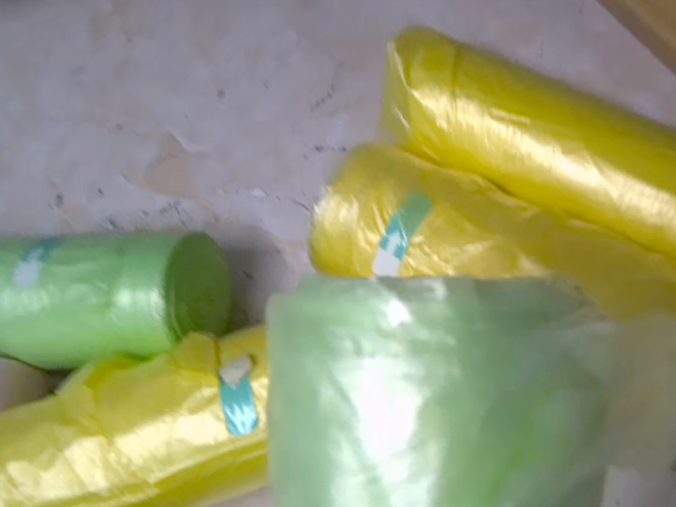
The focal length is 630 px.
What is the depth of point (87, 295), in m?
0.22
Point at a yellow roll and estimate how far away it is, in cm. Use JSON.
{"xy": [478, 114], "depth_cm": 21.5}
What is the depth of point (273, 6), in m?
0.33
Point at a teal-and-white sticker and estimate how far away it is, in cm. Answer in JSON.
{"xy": [235, 375], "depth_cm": 19.3}
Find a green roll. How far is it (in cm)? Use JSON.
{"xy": [48, 301], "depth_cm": 22.2}
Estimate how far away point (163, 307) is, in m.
0.21
